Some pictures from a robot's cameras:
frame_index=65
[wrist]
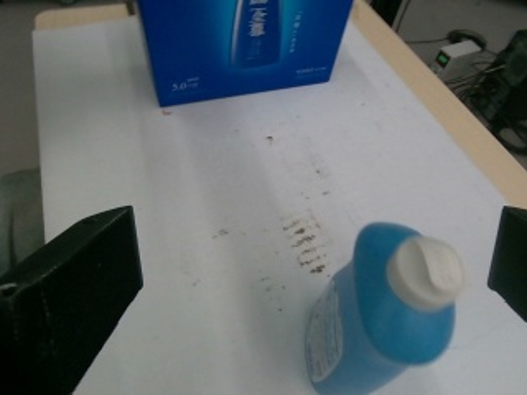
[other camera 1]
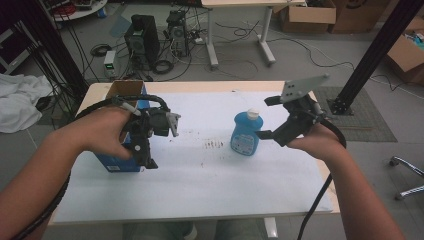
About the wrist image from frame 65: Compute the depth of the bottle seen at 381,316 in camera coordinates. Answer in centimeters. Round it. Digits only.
17
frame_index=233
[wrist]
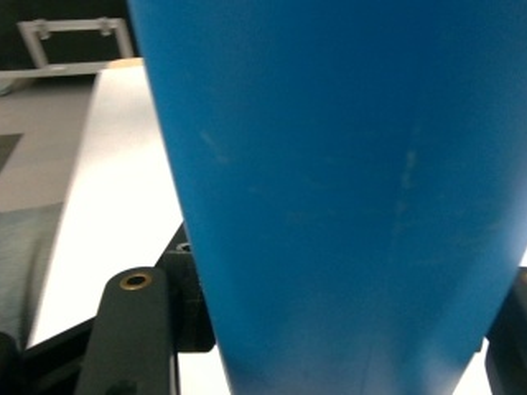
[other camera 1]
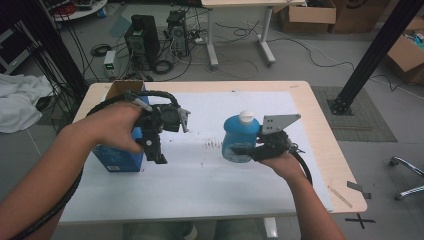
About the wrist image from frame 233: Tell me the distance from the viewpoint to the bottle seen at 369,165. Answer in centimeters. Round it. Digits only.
4
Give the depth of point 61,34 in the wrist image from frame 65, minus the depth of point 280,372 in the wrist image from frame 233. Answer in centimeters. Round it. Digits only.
47
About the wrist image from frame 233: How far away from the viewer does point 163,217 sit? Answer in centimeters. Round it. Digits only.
31
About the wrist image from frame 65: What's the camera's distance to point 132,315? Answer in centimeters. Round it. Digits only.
32
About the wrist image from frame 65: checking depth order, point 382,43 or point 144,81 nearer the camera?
point 144,81
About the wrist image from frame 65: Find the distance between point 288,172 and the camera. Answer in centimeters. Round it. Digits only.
42
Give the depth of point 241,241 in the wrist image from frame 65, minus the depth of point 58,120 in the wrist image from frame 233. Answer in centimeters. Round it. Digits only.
-140
